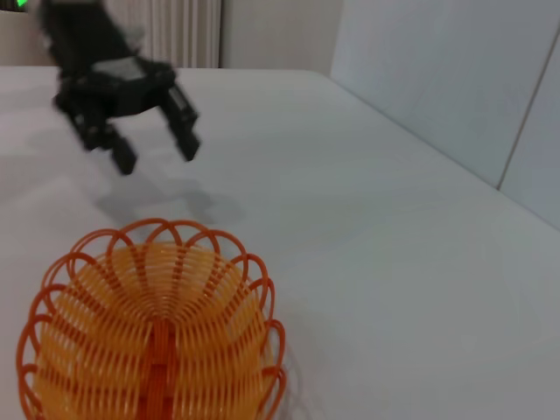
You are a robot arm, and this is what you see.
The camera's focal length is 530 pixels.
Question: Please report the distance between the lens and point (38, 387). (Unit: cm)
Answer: 26.1 cm

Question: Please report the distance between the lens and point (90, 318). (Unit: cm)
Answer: 30.8 cm

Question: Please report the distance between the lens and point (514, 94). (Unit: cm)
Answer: 53.6 cm

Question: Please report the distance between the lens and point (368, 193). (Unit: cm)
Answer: 52.3 cm

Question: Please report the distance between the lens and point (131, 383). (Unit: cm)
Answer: 27.8 cm

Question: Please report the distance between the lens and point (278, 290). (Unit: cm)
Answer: 37.2 cm

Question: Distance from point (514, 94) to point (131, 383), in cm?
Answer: 45.2 cm

